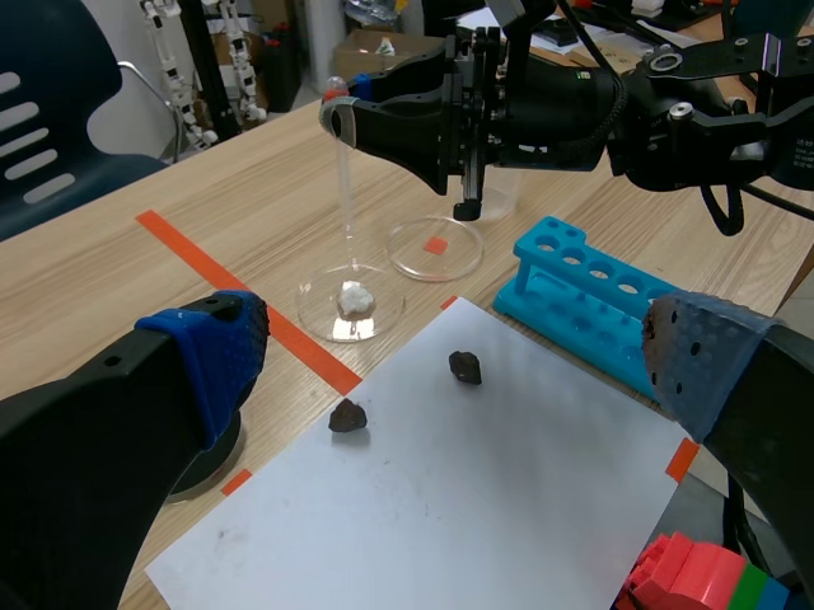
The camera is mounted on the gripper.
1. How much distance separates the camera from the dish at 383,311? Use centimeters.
42.5 cm.
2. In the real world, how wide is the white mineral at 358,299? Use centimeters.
3.1 cm.
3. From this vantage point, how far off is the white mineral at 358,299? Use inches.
16.6 in.
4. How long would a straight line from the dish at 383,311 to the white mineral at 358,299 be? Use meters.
0.024 m.
